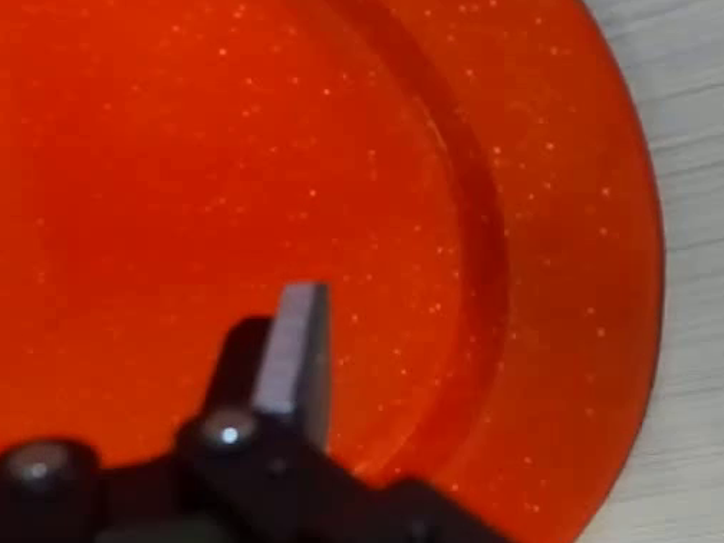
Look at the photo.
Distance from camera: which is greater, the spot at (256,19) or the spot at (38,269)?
the spot at (38,269)
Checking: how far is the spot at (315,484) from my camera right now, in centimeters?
about 10.9 centimetres
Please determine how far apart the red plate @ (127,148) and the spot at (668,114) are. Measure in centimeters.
about 12.5 centimetres
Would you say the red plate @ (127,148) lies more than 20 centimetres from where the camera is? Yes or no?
yes
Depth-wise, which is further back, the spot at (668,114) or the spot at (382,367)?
the spot at (382,367)
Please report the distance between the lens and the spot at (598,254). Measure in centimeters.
about 22.5 centimetres
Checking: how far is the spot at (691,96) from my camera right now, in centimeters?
about 22.0 centimetres
